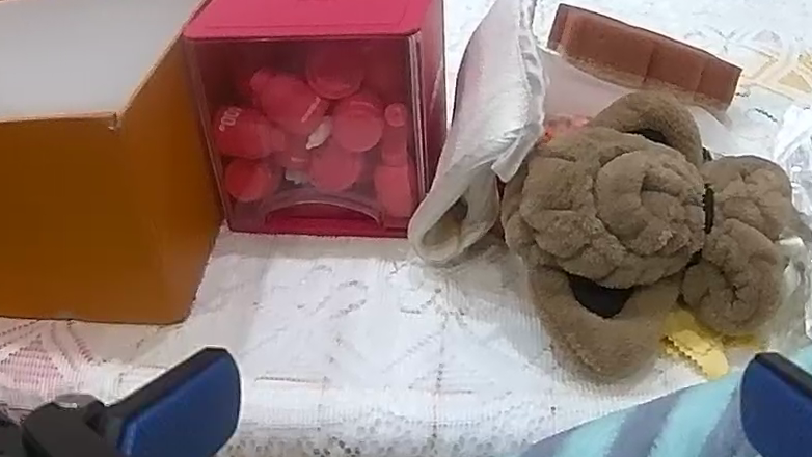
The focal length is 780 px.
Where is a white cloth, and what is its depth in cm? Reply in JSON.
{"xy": [496, 126], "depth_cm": 33.2}
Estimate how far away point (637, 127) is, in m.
0.365
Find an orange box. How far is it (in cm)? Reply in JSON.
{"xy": [18, 122], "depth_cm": 28.0}
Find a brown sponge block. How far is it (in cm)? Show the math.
Pixel: (629, 55)
Edge pixels: (552, 29), (736, 93)
Span in pixels = √((736 - 552)² + (93 - 29)²) = 195 px
True span ≈ 12.4 cm
Distance = focal length · true span / span in pixels = 780 · 12.4 / 195 = 49.6 cm
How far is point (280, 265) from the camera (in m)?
0.383
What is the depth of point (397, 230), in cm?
40.3
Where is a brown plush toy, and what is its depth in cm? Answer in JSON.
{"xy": [623, 224], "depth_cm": 31.2}
